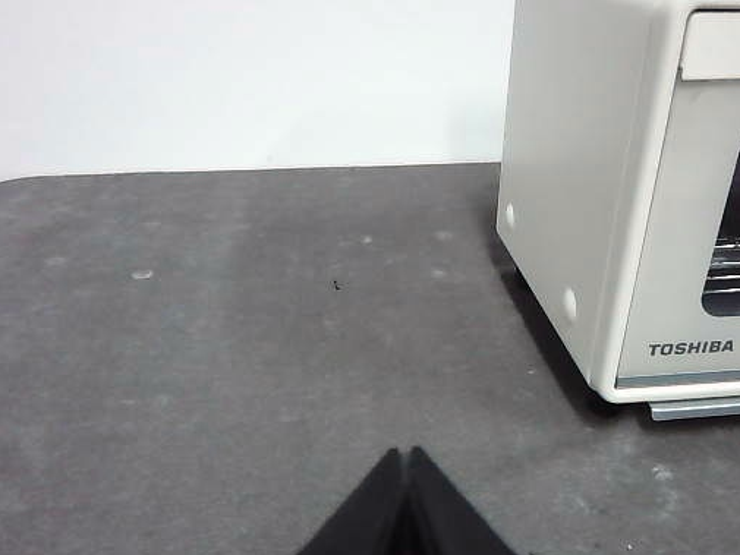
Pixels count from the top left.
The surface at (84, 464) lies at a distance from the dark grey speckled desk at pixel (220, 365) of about 9.7 centimeters.
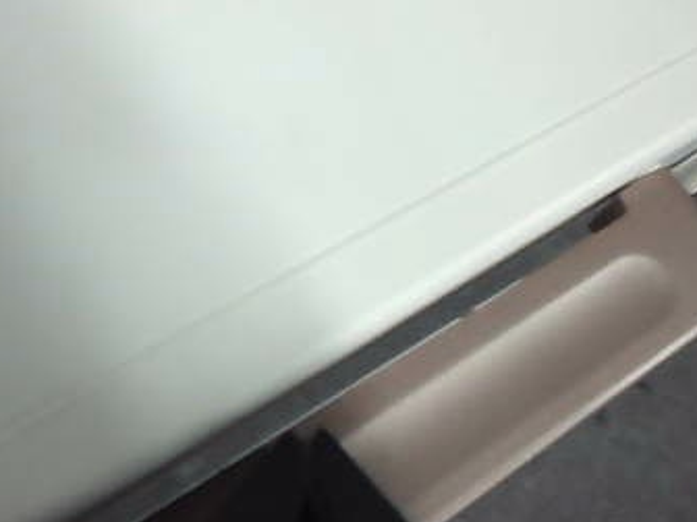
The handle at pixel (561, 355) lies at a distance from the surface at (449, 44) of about 5.2 centimeters.
